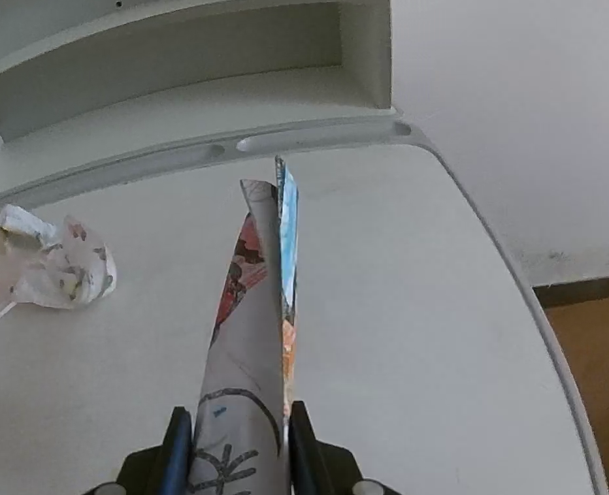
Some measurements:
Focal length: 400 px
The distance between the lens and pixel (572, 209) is 76.5 cm.
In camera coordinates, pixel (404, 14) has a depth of 47.4 cm.
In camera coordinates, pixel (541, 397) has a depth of 16.8 cm.
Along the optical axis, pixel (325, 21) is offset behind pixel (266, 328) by 31.6 cm.
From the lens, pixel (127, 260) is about 24.3 cm away.
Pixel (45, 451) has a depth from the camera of 15.1 cm.
